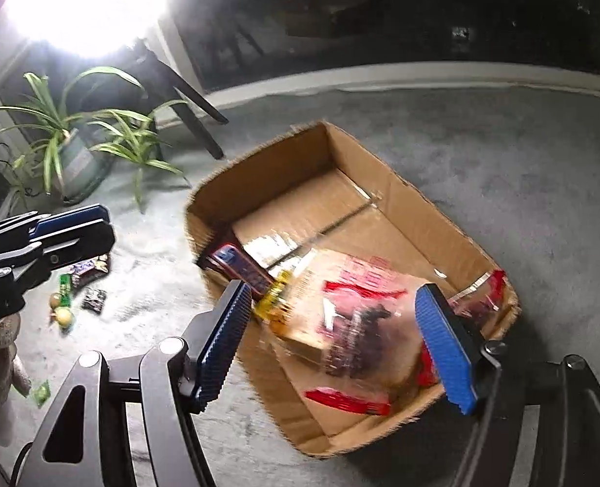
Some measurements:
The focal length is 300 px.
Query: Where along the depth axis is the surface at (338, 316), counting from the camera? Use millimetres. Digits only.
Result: 185
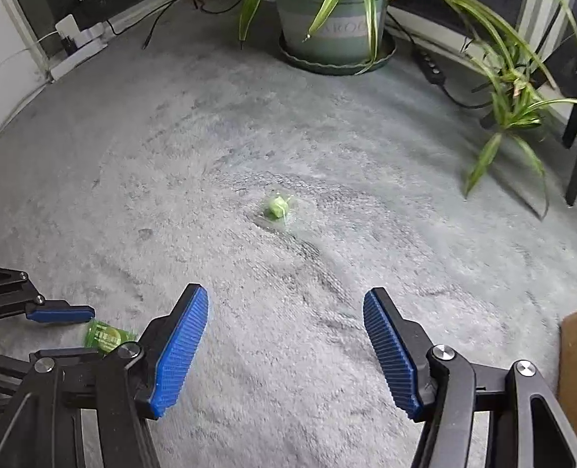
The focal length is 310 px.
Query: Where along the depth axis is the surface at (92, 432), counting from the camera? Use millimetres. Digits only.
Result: 163
